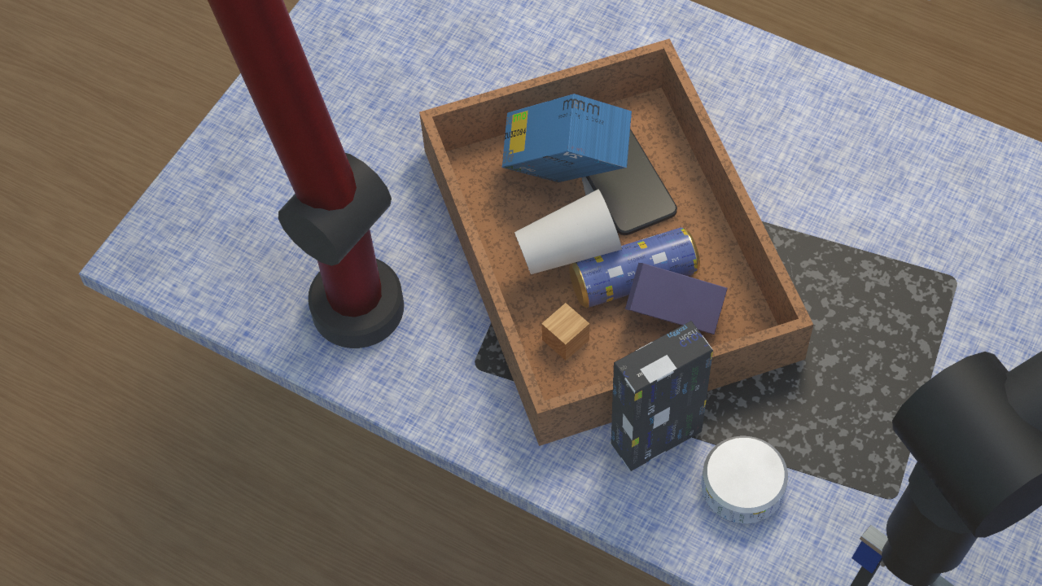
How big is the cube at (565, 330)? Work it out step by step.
Physical span: about 4.6 cm
Edges: (550, 346), (580, 316)
Apparent span = sqrt((580 - 550)^2 + (346 - 316)^2) = 42 px
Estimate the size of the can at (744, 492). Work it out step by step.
Physical span: about 8.9 cm
Edges: (744, 436), (744, 523)
Apparent span = 523 - 436 = 87 px
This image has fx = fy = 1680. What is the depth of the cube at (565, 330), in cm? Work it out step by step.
Depth = focal length * physical span / apparent span = 1680 * 4.6 / 42 = 184.0 cm
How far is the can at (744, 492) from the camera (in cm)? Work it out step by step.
Depth = focal length * physical span / apparent span = 1680 * 8.9 / 87 = 171.9 cm
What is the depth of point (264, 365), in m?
1.80
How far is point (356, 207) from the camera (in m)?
1.63
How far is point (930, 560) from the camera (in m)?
1.40
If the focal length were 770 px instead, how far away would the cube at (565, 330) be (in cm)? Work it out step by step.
Depth = focal length * physical span / apparent span = 770 * 4.6 / 42 = 84.3 cm
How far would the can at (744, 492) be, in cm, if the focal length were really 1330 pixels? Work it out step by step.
Depth = focal length * physical span / apparent span = 1330 * 8.9 / 87 = 136.1 cm
